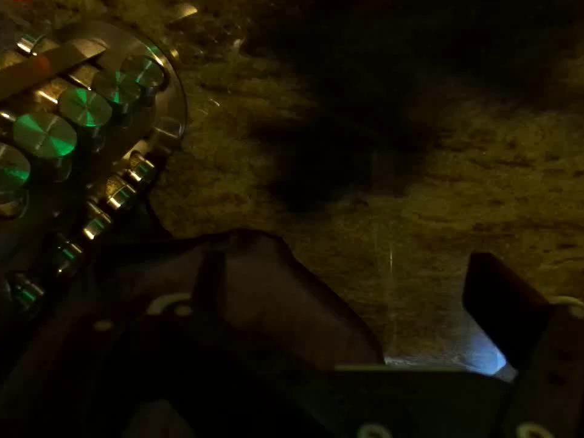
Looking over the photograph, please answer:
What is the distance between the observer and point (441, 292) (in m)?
0.631

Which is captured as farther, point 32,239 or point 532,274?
point 532,274

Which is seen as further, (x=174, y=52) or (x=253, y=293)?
(x=253, y=293)

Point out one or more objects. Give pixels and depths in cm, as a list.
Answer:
- rack (43,131): 31.4 cm

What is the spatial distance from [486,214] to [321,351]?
0.304 metres

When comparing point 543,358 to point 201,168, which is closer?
point 543,358

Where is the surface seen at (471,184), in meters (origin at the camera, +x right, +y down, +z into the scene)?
(0.206, -0.041, 0.533)

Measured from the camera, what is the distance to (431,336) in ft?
2.246

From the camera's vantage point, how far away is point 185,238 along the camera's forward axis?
0.662 meters

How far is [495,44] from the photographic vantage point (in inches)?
17.65

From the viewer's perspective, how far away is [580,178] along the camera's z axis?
0.506 metres

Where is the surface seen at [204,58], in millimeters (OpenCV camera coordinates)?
(-102, -186, 509)

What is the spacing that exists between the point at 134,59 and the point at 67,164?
17.6cm

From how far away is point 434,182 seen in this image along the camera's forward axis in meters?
0.541

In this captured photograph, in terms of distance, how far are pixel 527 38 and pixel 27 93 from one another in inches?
17.65

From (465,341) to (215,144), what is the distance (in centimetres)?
46.0

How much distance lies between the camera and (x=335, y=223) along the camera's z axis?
1.971 feet

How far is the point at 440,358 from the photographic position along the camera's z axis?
2.318 feet
